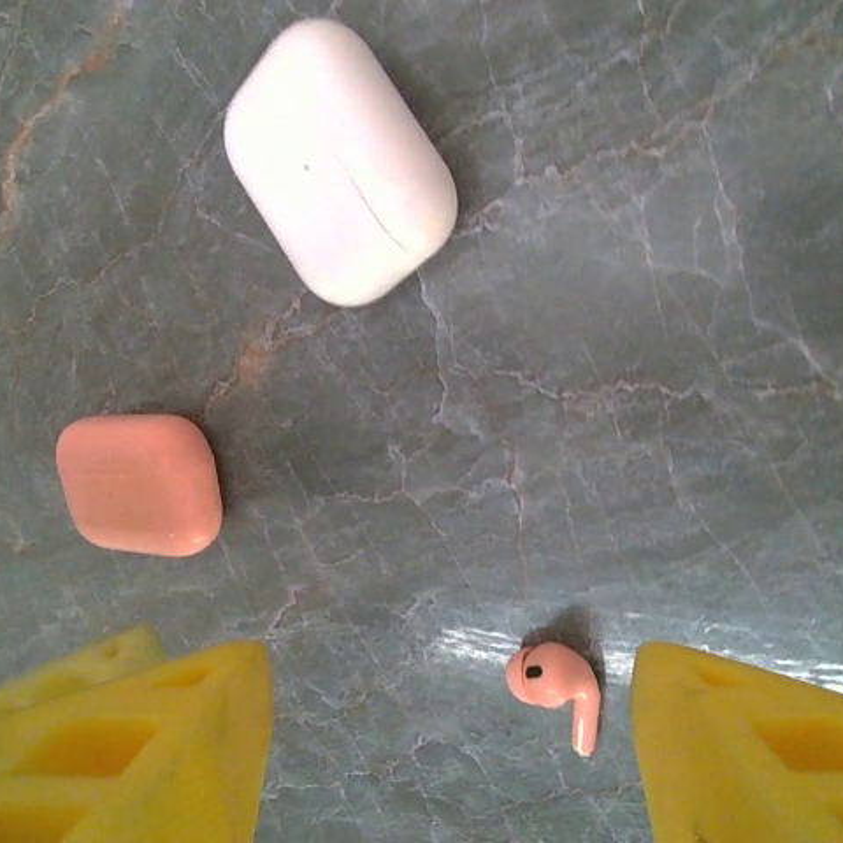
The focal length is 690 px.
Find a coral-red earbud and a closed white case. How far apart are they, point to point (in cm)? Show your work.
Coral-red earbud: pixel (557, 685), depth: about 16.4 cm
Closed white case: pixel (341, 158), depth: about 14.8 cm
Gap across the image: about 13.0 cm
Depth gap = 16.4 - 14.8 = 1.6 cm
Straight-line distance = sqrt(gap across the image^2 + depth gap^2) = sqrt(13.0^2 + 1.6^2) = 13.1 cm
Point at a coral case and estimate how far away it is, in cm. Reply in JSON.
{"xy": [139, 485], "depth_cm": 20.6}
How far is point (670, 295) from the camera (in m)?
0.144
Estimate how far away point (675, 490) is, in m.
0.153
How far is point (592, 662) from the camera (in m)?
0.173
